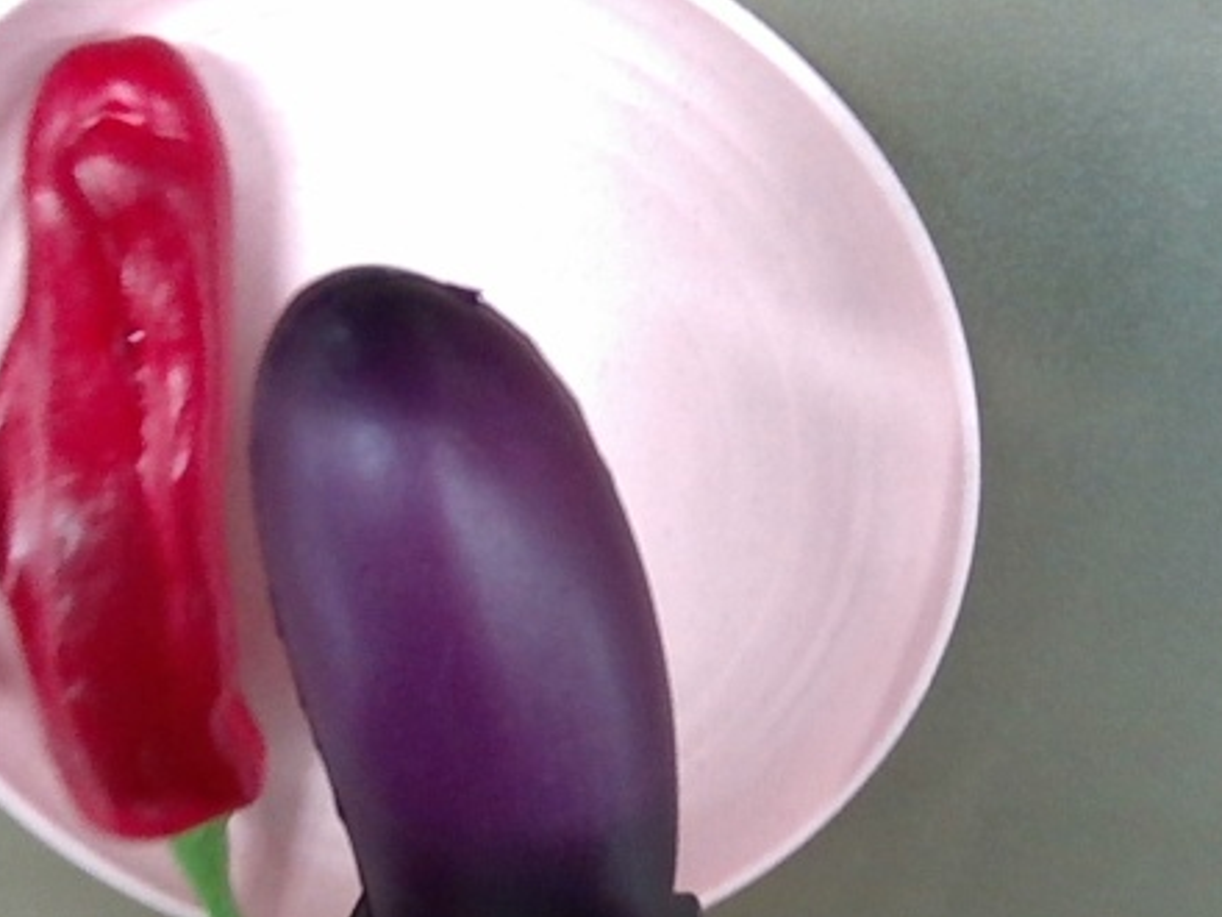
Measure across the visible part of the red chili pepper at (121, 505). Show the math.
True span ≈ 13.2 cm
Opposite edges: (76, 48), (155, 841)
Span in the image = √((155 − 76)² + (841 − 48)²) = 797 px
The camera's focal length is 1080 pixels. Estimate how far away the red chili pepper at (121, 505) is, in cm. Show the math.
Distance from the camera = focal length × true span ÷ span in the image = 1080 × 13.2 ÷ 797 = 17.9 cm
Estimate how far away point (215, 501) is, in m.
0.18
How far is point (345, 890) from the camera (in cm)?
23.9
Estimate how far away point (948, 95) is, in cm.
18.0
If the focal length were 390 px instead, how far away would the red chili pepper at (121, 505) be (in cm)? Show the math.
Distance from the camera = focal length × true span ÷ span in the image = 390 × 13.2 ÷ 797 = 6.5 cm
